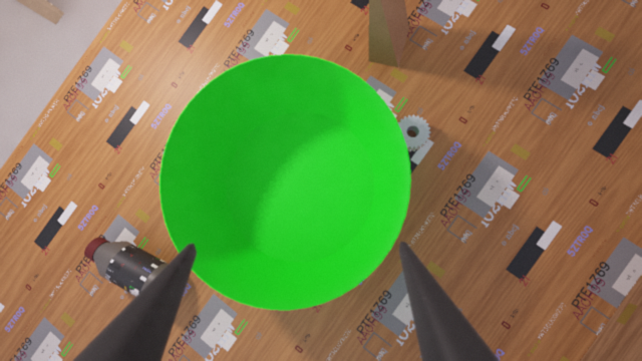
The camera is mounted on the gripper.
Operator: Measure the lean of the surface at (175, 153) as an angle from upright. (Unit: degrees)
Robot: about 5 degrees
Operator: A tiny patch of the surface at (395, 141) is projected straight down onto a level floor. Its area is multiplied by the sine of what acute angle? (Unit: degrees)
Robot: about 10 degrees
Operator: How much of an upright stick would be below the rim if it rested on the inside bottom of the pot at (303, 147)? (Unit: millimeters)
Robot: about 99mm
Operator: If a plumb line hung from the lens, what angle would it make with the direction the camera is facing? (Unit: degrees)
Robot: about 9 degrees
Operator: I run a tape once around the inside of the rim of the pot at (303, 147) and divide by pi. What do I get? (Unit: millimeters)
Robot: about 257mm
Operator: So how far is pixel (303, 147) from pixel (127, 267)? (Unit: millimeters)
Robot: about 261mm
